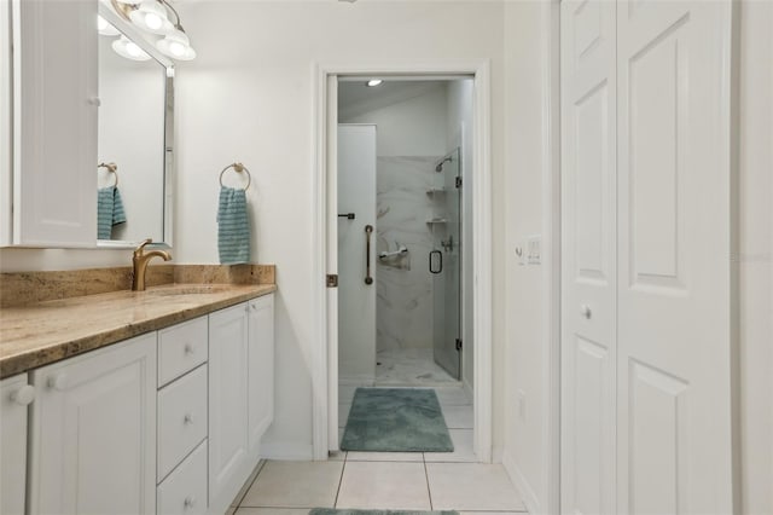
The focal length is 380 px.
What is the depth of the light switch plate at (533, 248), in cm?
161.4
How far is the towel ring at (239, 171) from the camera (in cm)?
210.7
